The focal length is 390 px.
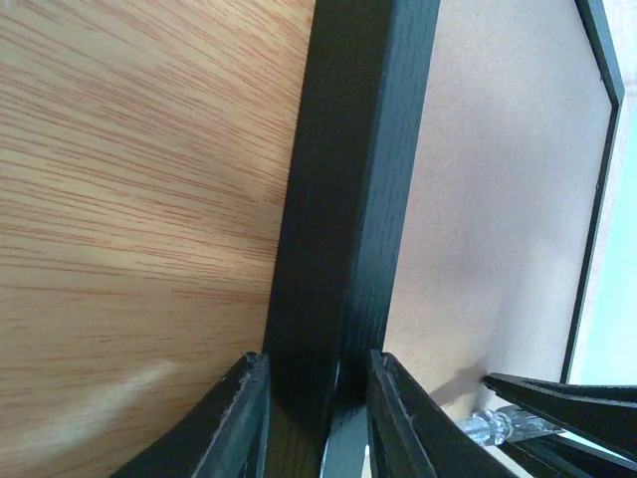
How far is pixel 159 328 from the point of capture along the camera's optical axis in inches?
3.15

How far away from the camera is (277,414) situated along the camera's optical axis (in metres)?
0.096

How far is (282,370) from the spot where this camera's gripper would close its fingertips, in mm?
9

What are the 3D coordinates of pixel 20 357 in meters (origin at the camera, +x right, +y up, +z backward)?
(-0.048, -0.020, -0.063)

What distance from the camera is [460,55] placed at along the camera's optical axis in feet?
0.449

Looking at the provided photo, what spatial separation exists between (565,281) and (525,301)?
97mm

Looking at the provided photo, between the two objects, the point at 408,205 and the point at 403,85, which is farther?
the point at 408,205

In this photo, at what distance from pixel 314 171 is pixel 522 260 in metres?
0.170

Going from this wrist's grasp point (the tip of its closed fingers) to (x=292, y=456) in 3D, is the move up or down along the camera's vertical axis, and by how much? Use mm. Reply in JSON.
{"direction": "down", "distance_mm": 18}

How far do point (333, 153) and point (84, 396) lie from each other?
0.070 m

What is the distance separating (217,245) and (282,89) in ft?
0.134

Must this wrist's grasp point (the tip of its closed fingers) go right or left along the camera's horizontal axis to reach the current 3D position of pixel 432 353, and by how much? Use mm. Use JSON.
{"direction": "right", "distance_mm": 45}

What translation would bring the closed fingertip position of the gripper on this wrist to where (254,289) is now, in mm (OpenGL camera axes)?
(-16, 21, -1)

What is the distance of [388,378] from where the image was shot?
77mm

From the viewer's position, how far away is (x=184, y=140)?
0.256 feet

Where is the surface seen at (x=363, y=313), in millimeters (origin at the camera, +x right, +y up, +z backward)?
(11, -18, -90)

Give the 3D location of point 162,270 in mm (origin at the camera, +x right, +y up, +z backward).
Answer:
(-31, -7, -79)

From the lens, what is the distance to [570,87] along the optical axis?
23.6 centimetres

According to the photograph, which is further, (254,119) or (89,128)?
(254,119)

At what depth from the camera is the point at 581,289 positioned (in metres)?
0.332

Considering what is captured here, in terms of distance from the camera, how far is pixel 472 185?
158 mm

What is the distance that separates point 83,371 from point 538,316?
26.7 cm

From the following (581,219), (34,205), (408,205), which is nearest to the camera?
(34,205)

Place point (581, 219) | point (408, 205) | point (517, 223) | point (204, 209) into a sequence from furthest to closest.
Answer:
point (581, 219) > point (517, 223) > point (408, 205) > point (204, 209)

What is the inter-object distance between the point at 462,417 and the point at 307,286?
0.443 feet

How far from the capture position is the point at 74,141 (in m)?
0.064

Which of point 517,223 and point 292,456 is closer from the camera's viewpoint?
point 292,456
